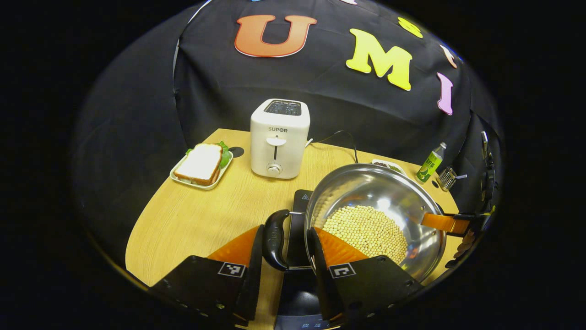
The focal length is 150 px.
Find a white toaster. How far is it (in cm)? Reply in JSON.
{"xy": [279, 118], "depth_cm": 25.1}
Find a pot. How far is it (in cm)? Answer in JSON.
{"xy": [365, 184], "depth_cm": 23.5}
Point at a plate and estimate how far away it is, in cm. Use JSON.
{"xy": [222, 170], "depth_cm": 31.7}
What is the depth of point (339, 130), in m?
0.58
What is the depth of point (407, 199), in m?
0.22
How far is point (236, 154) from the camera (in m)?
0.39
